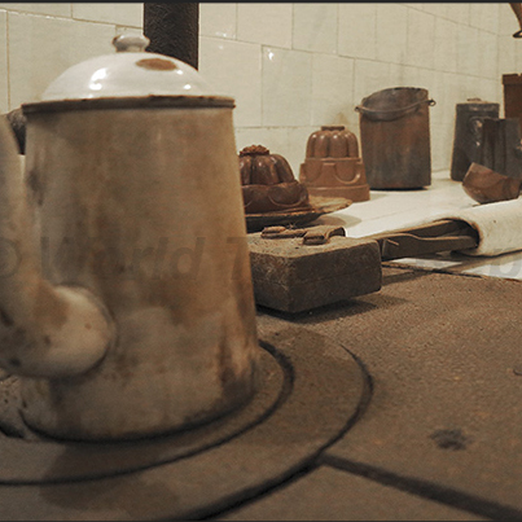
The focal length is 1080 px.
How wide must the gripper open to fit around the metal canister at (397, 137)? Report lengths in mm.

128 mm

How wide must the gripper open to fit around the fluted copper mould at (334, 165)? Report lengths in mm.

129 mm

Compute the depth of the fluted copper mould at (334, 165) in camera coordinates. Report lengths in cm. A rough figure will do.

177 cm

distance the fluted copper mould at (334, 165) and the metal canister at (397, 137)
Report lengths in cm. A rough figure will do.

27 cm

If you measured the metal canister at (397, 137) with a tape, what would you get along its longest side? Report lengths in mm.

188 mm

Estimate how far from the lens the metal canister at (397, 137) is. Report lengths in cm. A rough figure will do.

201 cm

